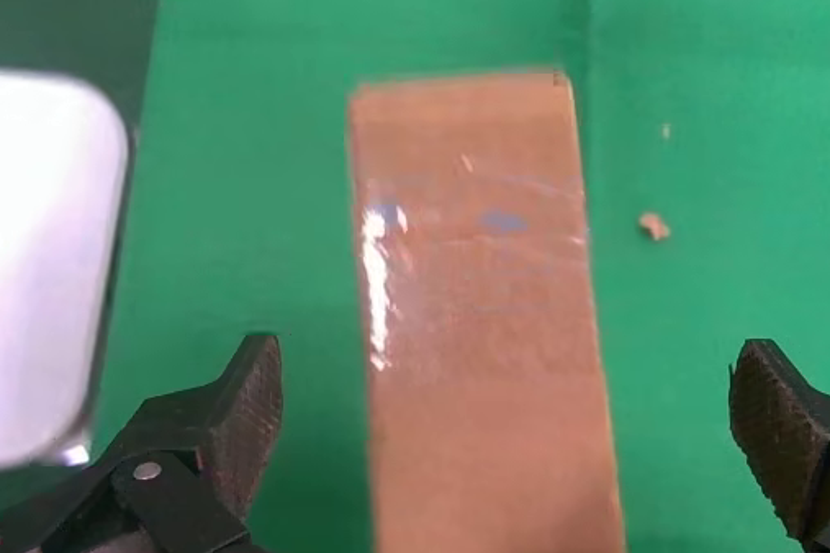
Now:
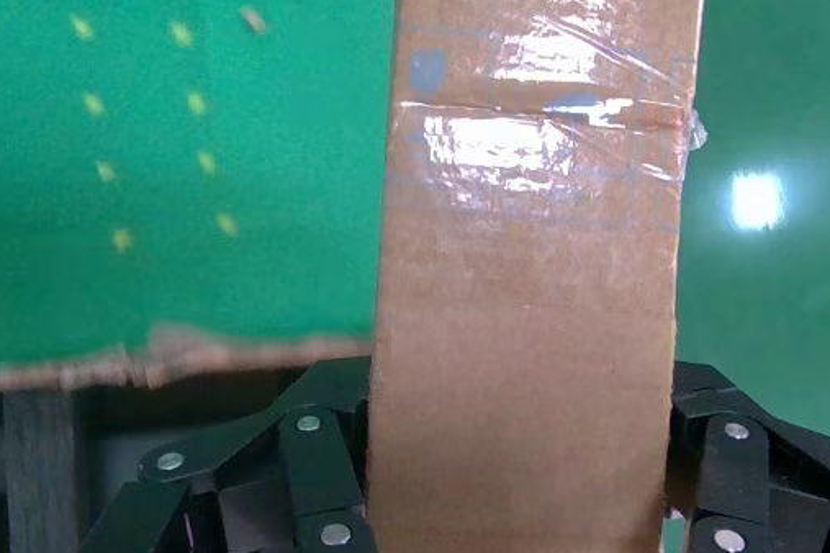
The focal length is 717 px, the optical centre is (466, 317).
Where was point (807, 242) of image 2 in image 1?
out of view
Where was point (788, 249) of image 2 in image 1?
out of view
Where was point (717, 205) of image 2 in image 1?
out of view
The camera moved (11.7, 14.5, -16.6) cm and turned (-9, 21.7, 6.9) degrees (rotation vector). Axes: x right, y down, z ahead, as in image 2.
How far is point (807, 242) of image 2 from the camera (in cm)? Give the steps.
In image 1: out of view, so can't triangulate
Depth ≈ 73.3 cm
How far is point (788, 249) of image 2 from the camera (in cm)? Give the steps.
In image 1: out of view, so can't triangulate
Depth ≈ 72.5 cm
